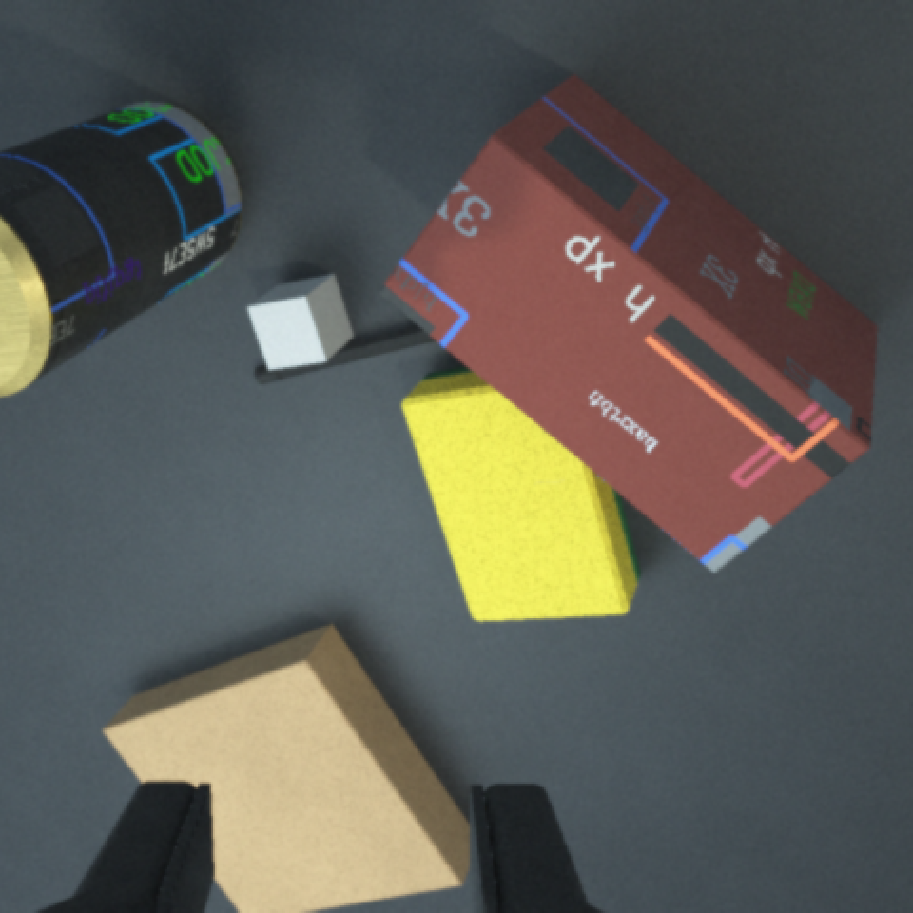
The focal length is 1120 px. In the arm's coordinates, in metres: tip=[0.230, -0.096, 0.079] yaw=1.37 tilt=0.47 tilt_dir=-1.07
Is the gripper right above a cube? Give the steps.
Cube: at (301, 322)
Where the gripper would land: (588, 392)
Offset right in the picture ≈ -0.115 m
Offset up in the picture ≈ -0.019 m (measured in the arm's xy plane; from this camera angle, the point appears above the landing spot)
Picture right, in the arm's axes = (cos(yaw), sin(yaw)) = (cos(1.37), sin(1.37)) = (0.199, 0.980)
Picture up, in the arm's axes = (-sin(yaw), cos(yaw)) = (-0.980, 0.199)
Move = offset right · picture right + offset up · picture up = -0.115 · (0.199, 0.980) + (-0.019) · (-0.980, 0.199) = (-0.004, -0.116) m
Goal = tip + move = (0.230, -0.096) + (-0.004, -0.116) = (0.226, -0.212) m
Length of the move = √((-0.004)² + (-0.116)²) = 0.116 m
Lined up (within 0.02 m)? 0.116 ≥ 0.02, so no
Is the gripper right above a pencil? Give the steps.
Pencil: at (350, 352)
Where the gripper would land: (588, 392)
Offset right in the picture ≈ -0.105 m
Offset up in the picture ≈ -0.038 m (measured in the arm's xy plane; from this camera angle, the point appears above the landing spot)
Picture right, in the arm's axes = (cos(yaw), sin(yaw)) = (cos(1.37), sin(1.37)) = (0.199, 0.980)
Picture up, in the arm's axes = (-sin(yaw), cos(yaw)) = (-0.980, 0.199)
Move = offset right · picture right + offset up · picture up = -0.105 · (0.199, 0.980) + (-0.038) · (-0.980, 0.199) = (0.016, -0.110) m
Goal = tip + move = (0.230, -0.096) + (0.016, -0.110) = (0.246, -0.206) m
Length of the move = √(0.016² + (-0.110)²) = 0.111 m
Lined up (within 0.02 m)? 0.111 ≥ 0.02, so no
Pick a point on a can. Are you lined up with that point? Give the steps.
Can: at (50, 244)
Where the gripper would land: (588, 392)
Offset right in the picture ≈ -0.152 m
Offset up in the picture ≈ 0.030 m
Picture right, in the arm's axes = (cos(yaw), sin(yaw)) = (cos(1.37), sin(1.37)) = (0.199, 0.980)
Picture up, in the arm's axes = (-sin(yaw), cos(yaw)) = (-0.980, 0.199)
Move = offset right · picture right + offset up · picture up = -0.152 · (0.199, 0.980) + 0.030 · (-0.980, 0.199) = (-0.060, -0.143) m
Goal = tip + move = (0.230, -0.096) + (-0.060, -0.143) = (0.170, -0.239) m
Length of the move = √((-0.060)² + (-0.143)²) = 0.155 m
Lined up (within 0.02 m)? 0.155 ≥ 0.02, so no
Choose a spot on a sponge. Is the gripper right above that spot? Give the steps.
Sponge: at (518, 506)
Where the gripper would land: (588, 392)
Offset right in the picture ≈ -0.033 m
Offset up in the picture ≈ -0.078 m
Picture right, in the arm's axes = (cos(yaw), sin(yaw)) = (cos(1.37), sin(1.37)) = (0.199, 0.980)
Picture up, in the arm's axes = (-sin(yaw), cos(yaw)) = (-0.980, 0.199)
Move = offset right · picture right + offset up · picture up = -0.033 · (0.199, 0.980) + (-0.078) · (-0.980, 0.199) = (0.070, -0.048) m
Goal = tip + move = (0.230, -0.096) + (0.070, -0.048) = (0.300, -0.144) m
Length of the move = √(0.070² + (-0.048)²) = 0.085 m
Lined up (within 0.02 m)? 0.085 ≥ 0.02, so no
